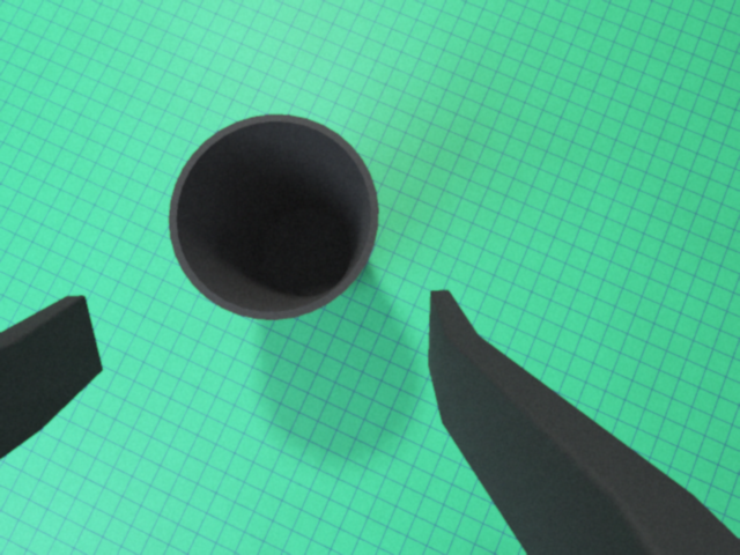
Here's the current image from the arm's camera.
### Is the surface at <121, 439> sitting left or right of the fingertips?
left

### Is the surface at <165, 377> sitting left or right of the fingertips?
left

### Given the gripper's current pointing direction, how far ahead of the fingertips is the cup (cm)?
approximately 13.1 centimetres

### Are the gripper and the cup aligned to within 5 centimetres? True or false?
true

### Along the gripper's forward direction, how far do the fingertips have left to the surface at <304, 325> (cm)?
approximately 11.4 centimetres

